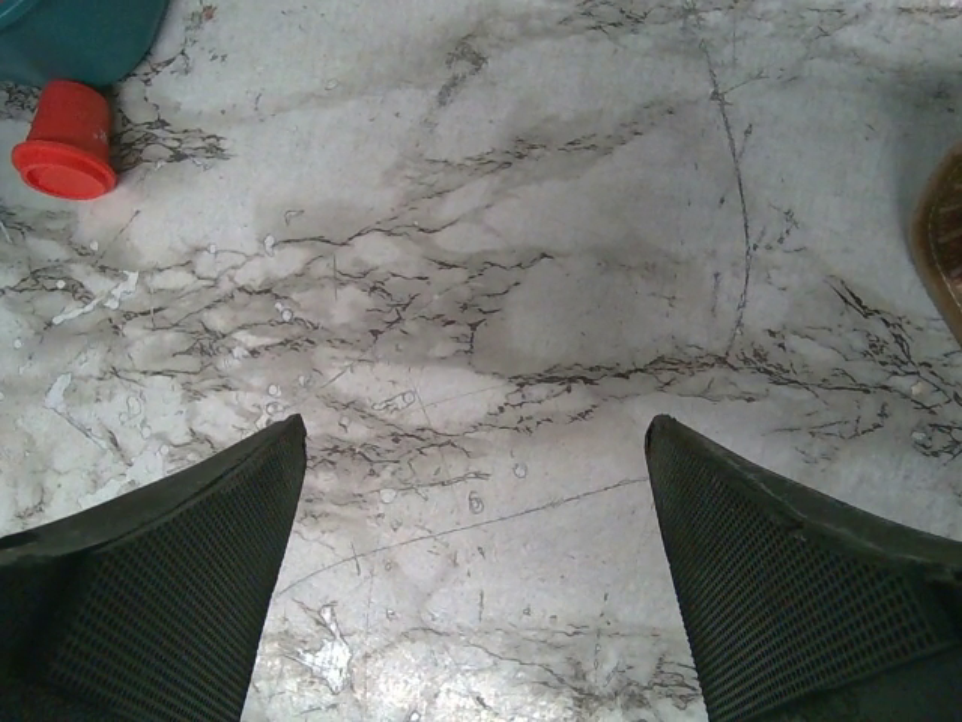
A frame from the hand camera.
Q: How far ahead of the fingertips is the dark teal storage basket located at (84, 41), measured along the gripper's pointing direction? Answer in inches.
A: Roughly 6.7 in.
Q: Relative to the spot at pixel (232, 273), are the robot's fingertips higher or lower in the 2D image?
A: Lower.
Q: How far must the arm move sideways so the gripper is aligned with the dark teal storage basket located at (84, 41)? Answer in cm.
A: 15.7 cm to the left.
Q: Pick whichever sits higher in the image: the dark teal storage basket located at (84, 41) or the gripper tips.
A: The dark teal storage basket located at (84, 41).
